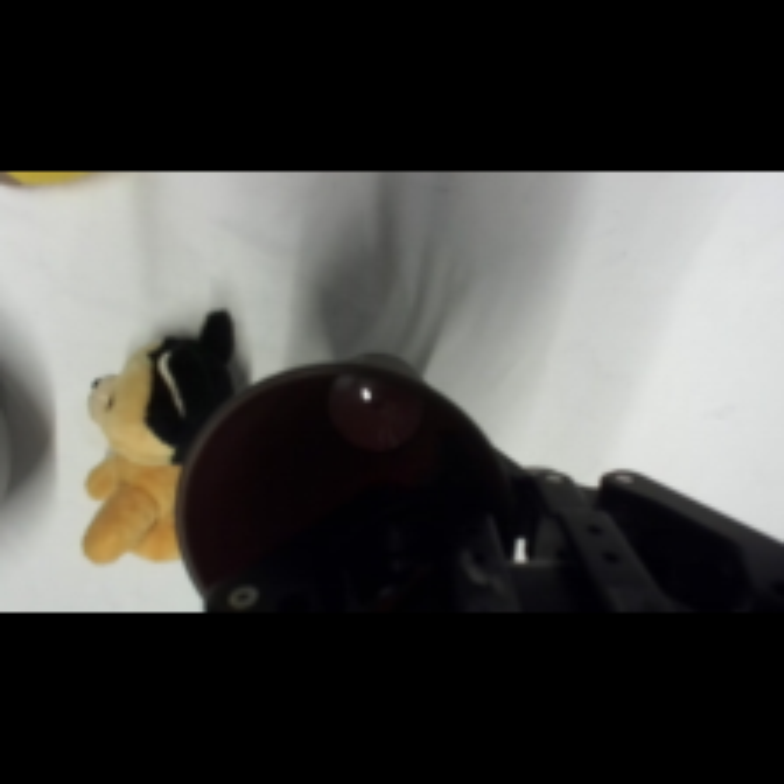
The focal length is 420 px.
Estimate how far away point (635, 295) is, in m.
0.275
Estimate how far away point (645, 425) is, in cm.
30.7
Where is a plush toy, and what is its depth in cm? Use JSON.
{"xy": [152, 411], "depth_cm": 19.7}
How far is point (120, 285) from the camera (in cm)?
23.7
